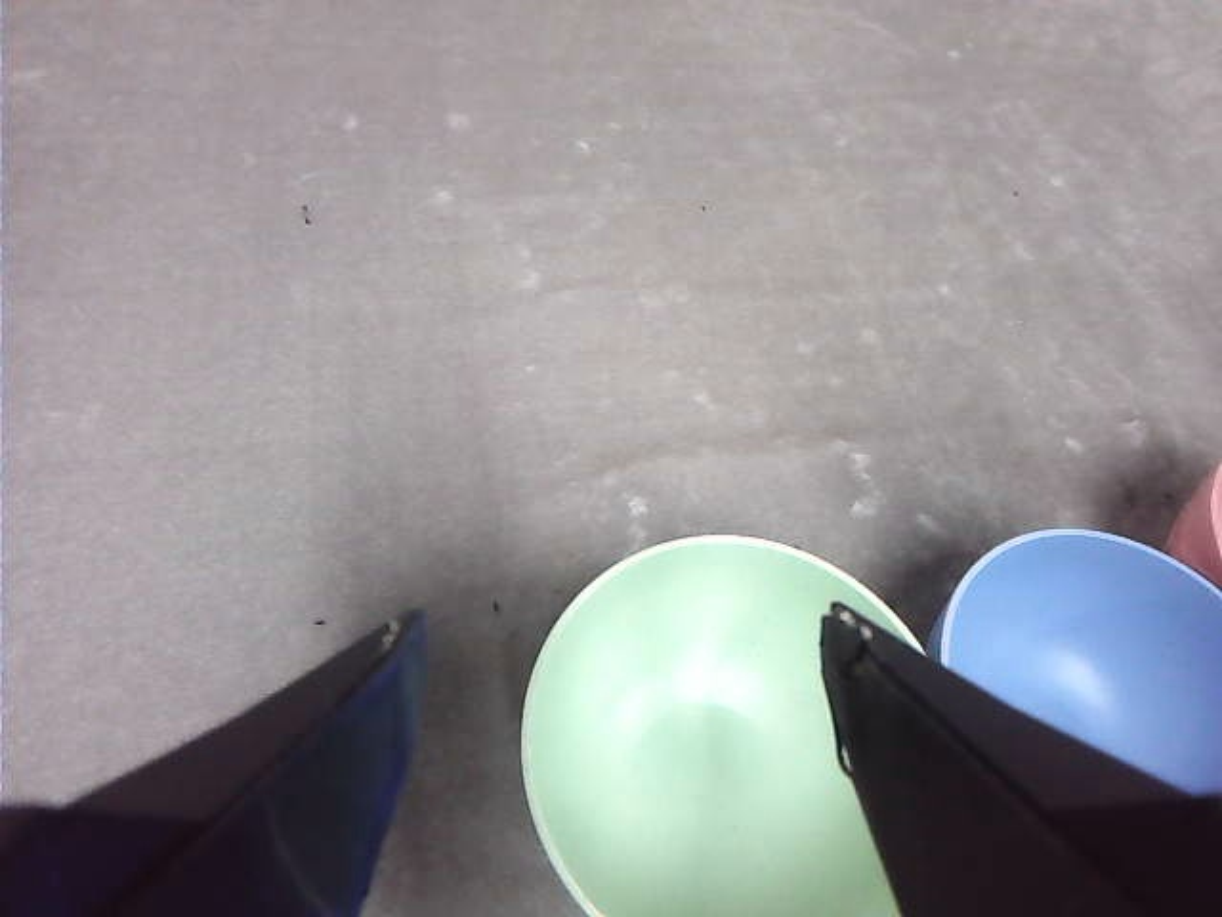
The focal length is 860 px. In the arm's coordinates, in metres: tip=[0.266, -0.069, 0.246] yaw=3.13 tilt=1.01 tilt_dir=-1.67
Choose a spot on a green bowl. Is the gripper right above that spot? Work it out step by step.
Green bowl: at (690, 791)
Spot straight below the gripper: (554, 874)
Error right in the picture: about 0.056 m
Error up in the picture: about 0.043 m
Picture right, in the arm's axes = (cos(yaw), sin(yaw)) = (cos(3.13), sin(3.13)) = (-1.000, 0.012)
Picture up, in the arm's axes = (-sin(yaw), cos(yaw)) = (-0.012, -1.000)
Move = error right * picture right + error up * picture up = 0.056 * (-1.000, 0.012) + 0.043 * (-0.012, -1.000) = (-0.057, -0.042) m
Goal = tip + move = (0.266, -0.069) + (-0.057, -0.042) = (0.209, -0.111) m
Distance to move = sqrt((-0.057)^2 + (-0.042)^2) = 0.071 m
Lined up (within 0.02 m)? 0.071 >= 0.02, so no
